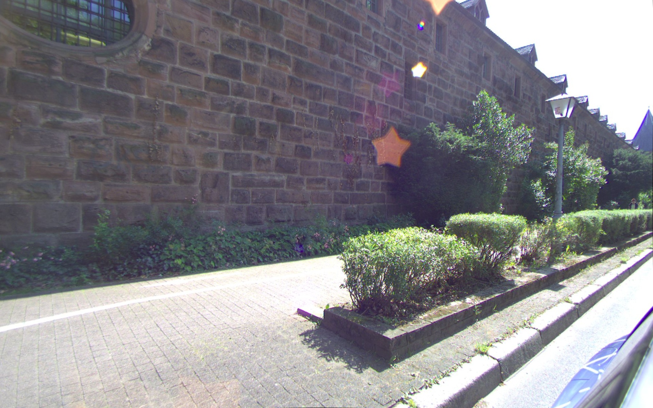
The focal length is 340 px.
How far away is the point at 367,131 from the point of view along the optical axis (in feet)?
34.7

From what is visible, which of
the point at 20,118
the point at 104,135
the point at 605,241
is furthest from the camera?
the point at 605,241

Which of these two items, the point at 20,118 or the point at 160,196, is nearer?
the point at 20,118

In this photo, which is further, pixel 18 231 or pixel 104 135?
pixel 104 135

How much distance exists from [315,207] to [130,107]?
4.69 m

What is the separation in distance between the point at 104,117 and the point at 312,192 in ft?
16.3

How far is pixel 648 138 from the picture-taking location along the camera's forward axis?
70.4 m

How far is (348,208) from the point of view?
1004 centimetres

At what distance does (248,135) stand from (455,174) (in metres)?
7.16

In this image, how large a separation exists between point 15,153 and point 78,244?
1.64m

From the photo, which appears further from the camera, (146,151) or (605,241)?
(605,241)

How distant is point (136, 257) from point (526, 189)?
2086 centimetres

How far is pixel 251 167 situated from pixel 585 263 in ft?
23.2

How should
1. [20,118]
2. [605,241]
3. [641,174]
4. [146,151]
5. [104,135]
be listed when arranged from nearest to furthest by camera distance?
[20,118] < [104,135] < [146,151] < [605,241] < [641,174]

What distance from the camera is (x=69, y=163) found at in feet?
18.6

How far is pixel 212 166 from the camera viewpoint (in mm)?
7313

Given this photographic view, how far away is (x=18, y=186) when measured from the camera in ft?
17.3

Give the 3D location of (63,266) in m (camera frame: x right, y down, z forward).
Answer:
(-4.03, 1.00, 5.26)

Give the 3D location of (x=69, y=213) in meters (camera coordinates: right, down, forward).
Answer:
(-4.24, 0.22, 5.67)

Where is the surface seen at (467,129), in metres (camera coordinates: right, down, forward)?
(5.46, -2.56, 12.66)

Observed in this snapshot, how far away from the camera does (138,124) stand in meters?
6.31

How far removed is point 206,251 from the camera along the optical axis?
5960 millimetres

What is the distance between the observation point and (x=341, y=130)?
9791 millimetres
